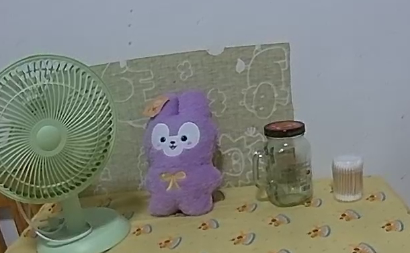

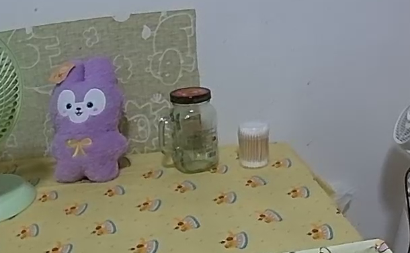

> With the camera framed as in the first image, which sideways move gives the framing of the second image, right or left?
Right.
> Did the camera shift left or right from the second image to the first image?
Left.
